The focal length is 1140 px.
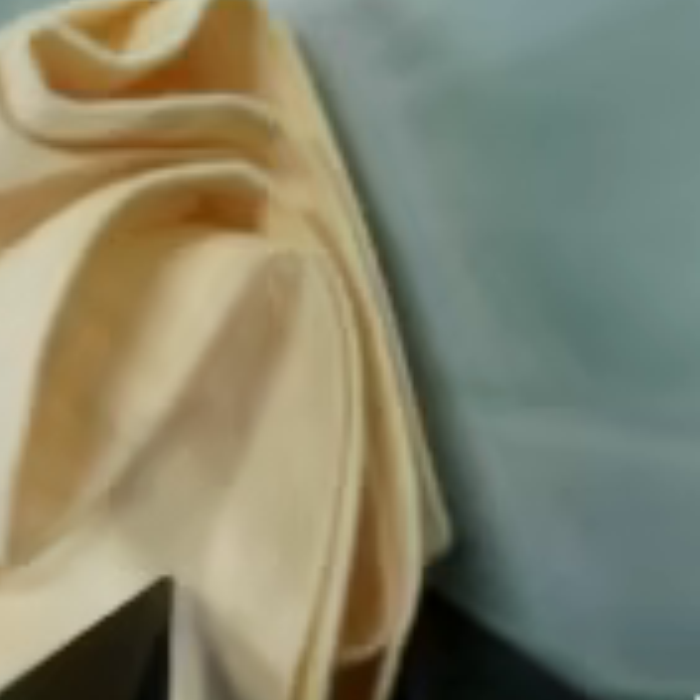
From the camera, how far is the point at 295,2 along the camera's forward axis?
144 millimetres

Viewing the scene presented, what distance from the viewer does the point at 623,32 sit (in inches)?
4.65

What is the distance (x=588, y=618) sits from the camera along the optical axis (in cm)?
15.6

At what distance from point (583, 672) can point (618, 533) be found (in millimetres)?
26

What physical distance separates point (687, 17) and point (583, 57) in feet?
0.038

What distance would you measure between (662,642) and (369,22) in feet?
0.285

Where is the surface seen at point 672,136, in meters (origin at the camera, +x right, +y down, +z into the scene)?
(0.033, -0.022, 0.119)

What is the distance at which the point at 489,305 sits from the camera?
0.475 ft

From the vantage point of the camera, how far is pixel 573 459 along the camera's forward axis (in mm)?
147

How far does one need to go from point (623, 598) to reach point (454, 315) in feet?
0.142

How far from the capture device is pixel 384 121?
0.143 meters

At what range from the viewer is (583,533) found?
0.495ft

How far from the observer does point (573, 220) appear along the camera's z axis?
0.130 meters

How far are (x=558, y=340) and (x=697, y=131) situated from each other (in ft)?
0.106

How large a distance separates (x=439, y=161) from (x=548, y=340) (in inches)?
1.01

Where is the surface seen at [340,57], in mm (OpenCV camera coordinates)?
(-1, -36, 143)

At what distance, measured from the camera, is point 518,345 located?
0.145m

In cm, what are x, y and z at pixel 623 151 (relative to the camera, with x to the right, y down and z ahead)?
(2.9, -2.1, 12.3)
